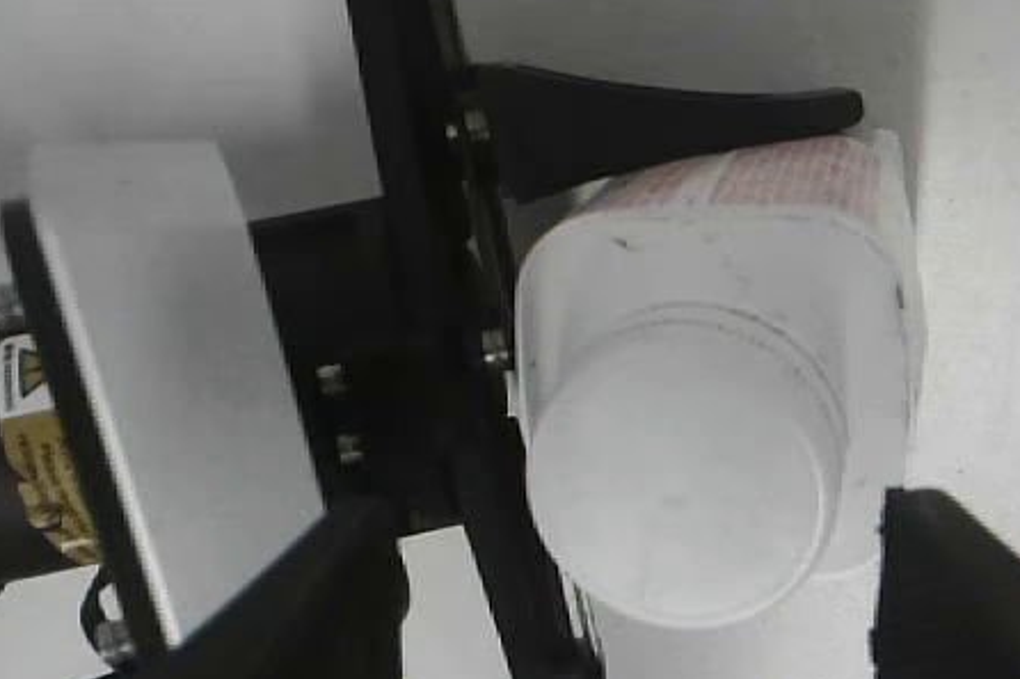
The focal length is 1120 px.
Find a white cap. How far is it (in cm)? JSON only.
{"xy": [687, 437], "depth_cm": 12.7}
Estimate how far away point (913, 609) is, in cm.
10.7
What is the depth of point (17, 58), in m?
0.274
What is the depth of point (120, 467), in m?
0.124
